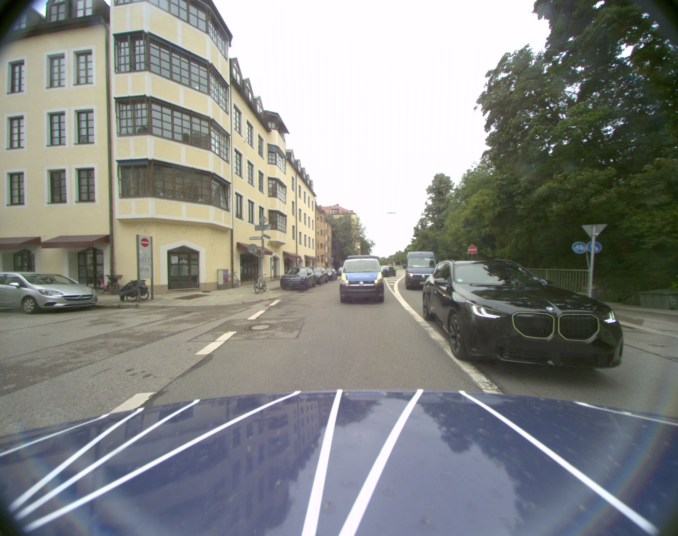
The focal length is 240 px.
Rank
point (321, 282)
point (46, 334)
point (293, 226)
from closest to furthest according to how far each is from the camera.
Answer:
point (46, 334)
point (321, 282)
point (293, 226)

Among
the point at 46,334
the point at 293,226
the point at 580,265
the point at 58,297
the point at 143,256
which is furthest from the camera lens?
the point at 293,226

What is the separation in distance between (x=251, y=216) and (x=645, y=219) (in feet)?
75.0

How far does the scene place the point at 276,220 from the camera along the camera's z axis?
77.8 ft

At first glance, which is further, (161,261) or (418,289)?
(418,289)

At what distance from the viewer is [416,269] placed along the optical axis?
1547 cm

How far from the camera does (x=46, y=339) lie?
574 centimetres

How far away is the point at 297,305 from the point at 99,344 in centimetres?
627

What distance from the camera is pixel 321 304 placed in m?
10.9

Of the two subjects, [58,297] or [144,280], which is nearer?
[58,297]

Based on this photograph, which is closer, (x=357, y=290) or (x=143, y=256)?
(x=357, y=290)

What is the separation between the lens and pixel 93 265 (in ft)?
43.9

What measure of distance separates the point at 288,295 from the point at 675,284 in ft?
60.4

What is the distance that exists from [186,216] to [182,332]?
30.4 ft

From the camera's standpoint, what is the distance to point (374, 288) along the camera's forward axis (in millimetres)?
9773

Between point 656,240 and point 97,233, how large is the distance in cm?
2664

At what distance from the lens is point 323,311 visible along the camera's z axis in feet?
29.9

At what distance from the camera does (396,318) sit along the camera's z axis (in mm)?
7778

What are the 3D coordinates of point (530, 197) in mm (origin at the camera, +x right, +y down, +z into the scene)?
(10452, -3996, 13114)

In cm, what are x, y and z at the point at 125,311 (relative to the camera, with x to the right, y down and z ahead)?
(-878, 165, 974)

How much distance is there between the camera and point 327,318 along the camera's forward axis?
7.70 m

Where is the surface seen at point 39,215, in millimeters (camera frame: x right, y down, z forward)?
(-16770, -3065, 13294)

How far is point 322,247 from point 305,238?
17303mm
